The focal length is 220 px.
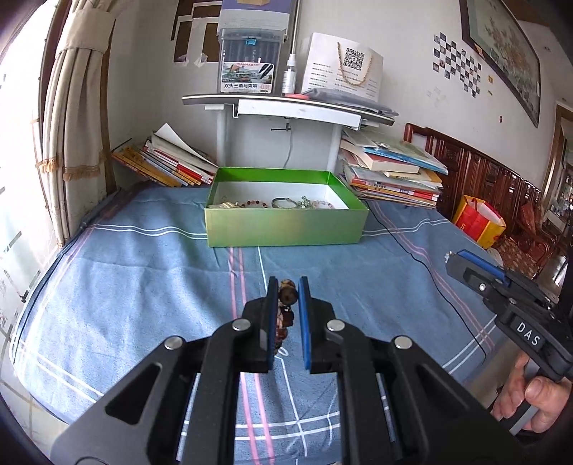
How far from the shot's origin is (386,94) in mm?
637

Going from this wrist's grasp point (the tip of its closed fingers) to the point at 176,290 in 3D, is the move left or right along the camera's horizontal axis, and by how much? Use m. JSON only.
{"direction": "left", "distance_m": 0.149}

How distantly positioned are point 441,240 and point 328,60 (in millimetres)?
549

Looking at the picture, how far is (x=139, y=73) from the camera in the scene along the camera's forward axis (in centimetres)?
44.1

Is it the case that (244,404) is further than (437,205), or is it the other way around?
(437,205)

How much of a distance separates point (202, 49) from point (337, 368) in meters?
0.756

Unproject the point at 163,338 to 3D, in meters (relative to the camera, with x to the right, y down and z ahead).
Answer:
(-0.140, 0.127, 0.201)

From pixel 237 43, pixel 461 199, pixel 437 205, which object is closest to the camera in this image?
pixel 237 43

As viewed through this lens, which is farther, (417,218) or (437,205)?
(437,205)

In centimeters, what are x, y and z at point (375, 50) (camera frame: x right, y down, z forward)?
(31.6, -62.3, 54.1)

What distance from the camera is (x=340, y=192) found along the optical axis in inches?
19.01

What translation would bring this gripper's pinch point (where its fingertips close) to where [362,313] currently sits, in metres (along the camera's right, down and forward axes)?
(0.103, 0.081, 0.137)

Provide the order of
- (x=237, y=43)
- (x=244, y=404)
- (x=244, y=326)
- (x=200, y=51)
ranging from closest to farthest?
(x=244, y=326) → (x=244, y=404) → (x=237, y=43) → (x=200, y=51)

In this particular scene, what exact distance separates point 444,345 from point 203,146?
766 millimetres

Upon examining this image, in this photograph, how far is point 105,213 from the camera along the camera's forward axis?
389 millimetres

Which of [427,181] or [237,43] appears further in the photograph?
[427,181]

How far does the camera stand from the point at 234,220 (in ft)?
1.088

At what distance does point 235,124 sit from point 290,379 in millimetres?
663

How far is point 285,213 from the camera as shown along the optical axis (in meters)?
0.340

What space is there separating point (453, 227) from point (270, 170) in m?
0.553

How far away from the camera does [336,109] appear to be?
0.385 meters

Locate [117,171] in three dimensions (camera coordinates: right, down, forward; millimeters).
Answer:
(-464, -153, 460)

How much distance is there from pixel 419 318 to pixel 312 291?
0.549 feet

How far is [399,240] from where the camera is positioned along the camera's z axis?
1.427 ft

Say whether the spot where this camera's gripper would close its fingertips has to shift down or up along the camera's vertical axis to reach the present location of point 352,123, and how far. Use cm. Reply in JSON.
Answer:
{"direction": "up", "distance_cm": 24.7}

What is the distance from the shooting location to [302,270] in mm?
331

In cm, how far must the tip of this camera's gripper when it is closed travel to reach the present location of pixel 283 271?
19.7
